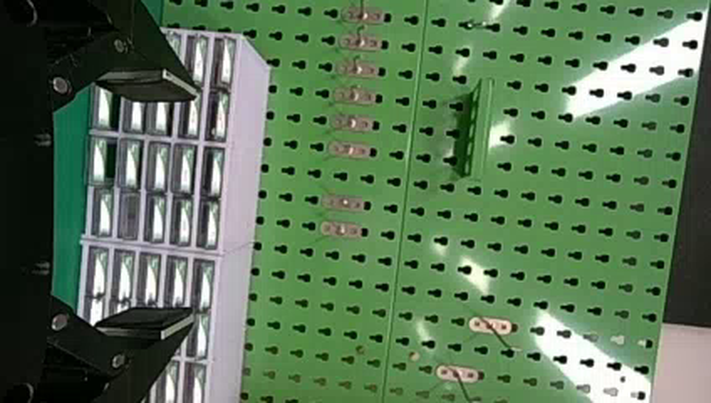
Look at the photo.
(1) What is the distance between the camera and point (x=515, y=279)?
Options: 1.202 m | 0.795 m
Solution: 0.795 m
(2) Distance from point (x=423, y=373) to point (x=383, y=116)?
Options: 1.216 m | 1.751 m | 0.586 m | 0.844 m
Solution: 0.586 m
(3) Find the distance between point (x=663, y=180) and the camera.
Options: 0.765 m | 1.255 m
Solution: 0.765 m
